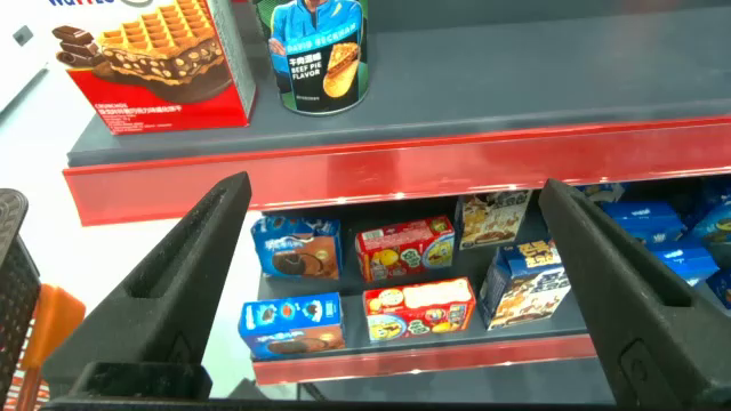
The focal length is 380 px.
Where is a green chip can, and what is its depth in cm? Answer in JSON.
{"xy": [320, 57], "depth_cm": 22.9}
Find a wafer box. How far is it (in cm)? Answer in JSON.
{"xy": [149, 57], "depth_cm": 21.4}
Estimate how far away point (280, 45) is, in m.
0.225
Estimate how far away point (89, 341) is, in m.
0.069
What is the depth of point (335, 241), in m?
0.585
